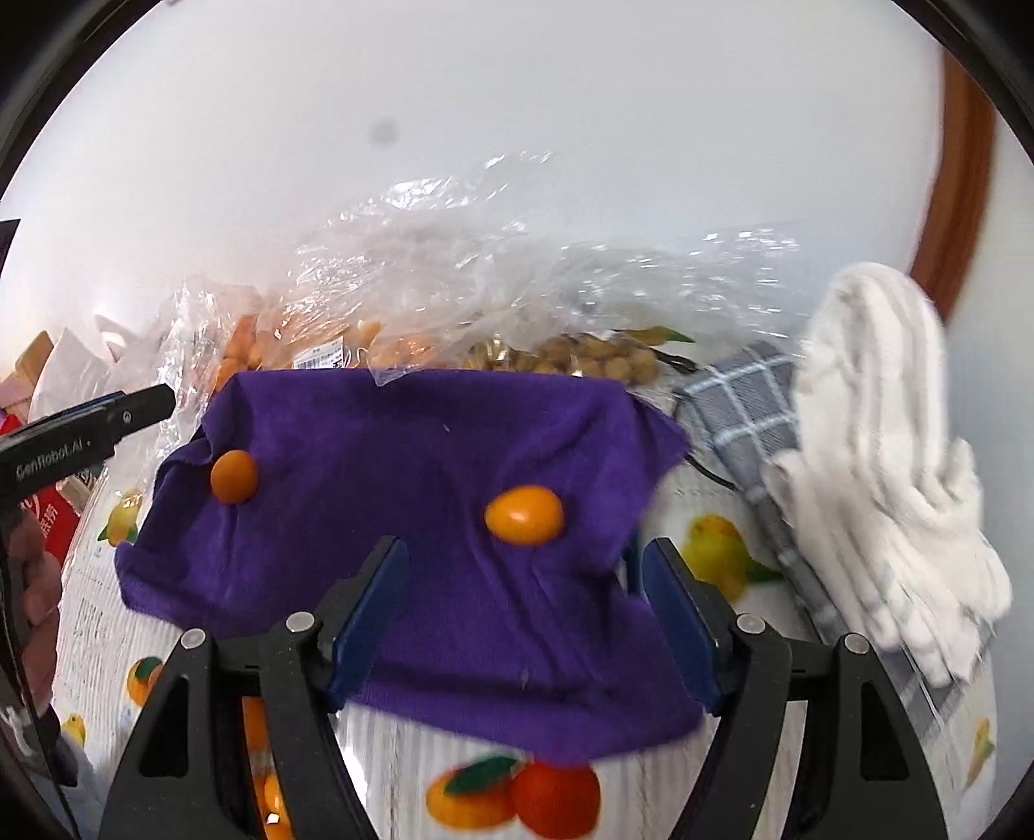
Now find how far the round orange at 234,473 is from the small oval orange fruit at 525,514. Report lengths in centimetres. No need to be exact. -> 21 centimetres or so.
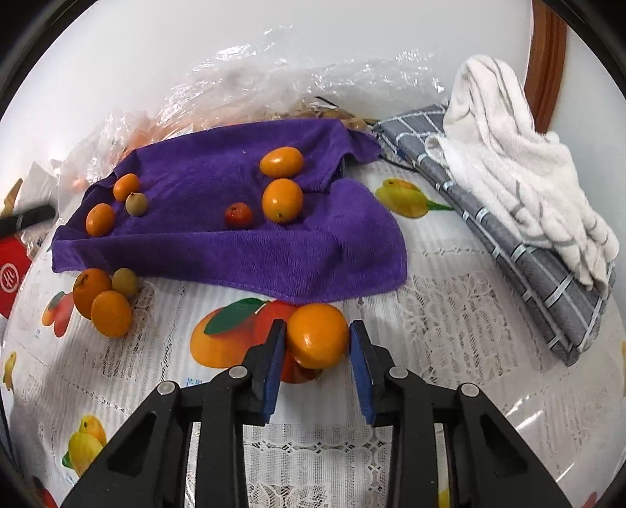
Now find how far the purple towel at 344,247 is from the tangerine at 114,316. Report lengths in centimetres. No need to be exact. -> 16 centimetres or so.
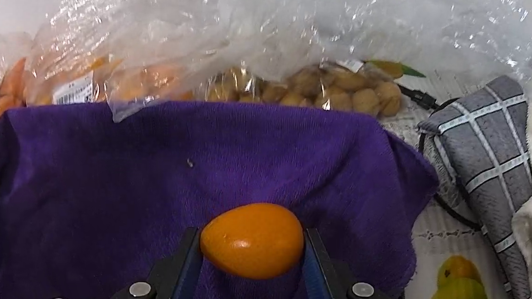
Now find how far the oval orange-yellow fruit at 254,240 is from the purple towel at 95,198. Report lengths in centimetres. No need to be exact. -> 13 centimetres or so.
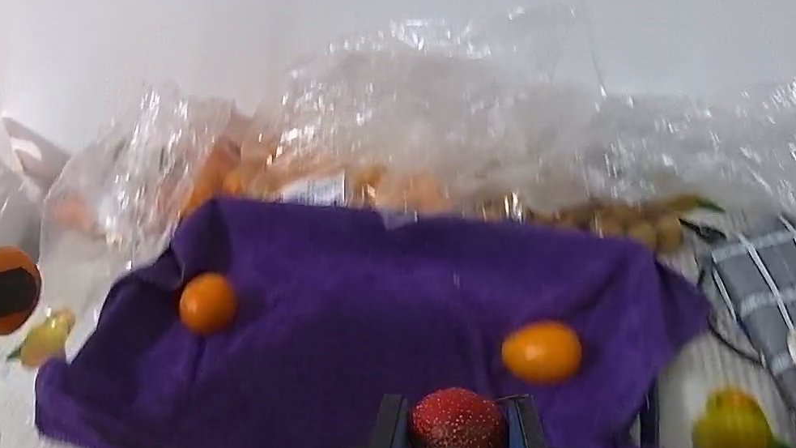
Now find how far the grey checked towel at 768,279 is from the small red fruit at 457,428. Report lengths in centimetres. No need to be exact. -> 25 centimetres or so.
